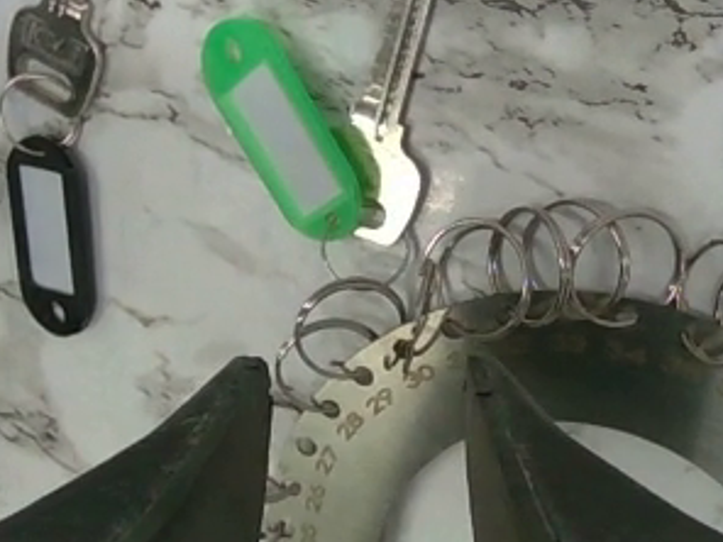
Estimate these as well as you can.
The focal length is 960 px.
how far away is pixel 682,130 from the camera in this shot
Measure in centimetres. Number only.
17
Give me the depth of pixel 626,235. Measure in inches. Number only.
7
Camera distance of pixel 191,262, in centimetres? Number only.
22
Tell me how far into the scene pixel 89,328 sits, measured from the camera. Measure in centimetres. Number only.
23
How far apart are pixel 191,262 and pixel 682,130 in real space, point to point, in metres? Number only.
0.11
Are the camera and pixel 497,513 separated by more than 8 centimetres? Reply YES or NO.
YES.
